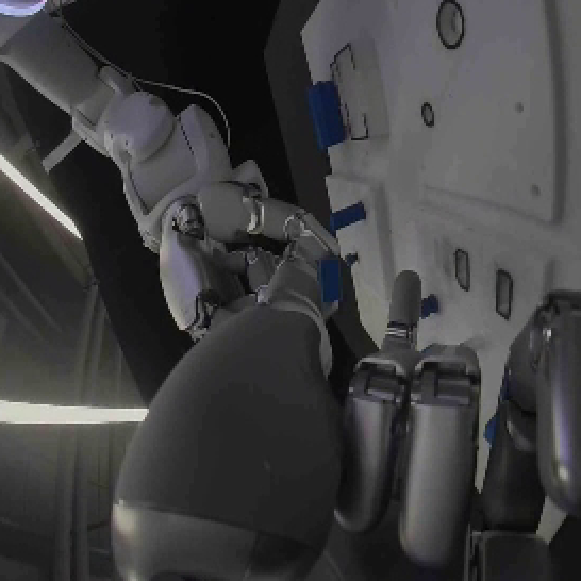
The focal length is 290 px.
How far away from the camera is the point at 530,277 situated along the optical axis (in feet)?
0.37

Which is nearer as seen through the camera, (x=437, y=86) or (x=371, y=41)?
(x=437, y=86)

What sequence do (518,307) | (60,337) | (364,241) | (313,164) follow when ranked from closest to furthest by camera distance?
(518,307) → (364,241) → (313,164) → (60,337)

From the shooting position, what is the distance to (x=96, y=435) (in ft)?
7.86

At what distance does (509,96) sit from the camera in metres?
0.10

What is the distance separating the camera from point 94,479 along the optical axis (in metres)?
2.24

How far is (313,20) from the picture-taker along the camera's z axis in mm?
291

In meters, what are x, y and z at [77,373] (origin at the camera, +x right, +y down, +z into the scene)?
(-1.967, 0.562, 2.216)

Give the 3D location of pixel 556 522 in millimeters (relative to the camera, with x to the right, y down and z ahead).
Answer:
(177, 122, 113)

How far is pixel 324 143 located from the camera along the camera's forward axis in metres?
0.31

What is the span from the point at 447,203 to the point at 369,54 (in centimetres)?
11.9

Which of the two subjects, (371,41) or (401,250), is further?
(401,250)

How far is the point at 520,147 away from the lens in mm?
100

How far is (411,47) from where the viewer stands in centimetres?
15.0

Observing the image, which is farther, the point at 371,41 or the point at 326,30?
the point at 326,30

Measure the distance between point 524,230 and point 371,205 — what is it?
0.17m

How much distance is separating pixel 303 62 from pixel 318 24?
0.11m

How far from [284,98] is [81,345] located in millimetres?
2762

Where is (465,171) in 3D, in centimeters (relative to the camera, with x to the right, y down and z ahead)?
(9.9, -5.7, 14.2)

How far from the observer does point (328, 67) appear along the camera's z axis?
298 mm

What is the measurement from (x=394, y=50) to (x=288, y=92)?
0.40 m

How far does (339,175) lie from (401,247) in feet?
0.49

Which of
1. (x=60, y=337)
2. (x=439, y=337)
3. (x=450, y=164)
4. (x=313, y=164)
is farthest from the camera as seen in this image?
(x=60, y=337)
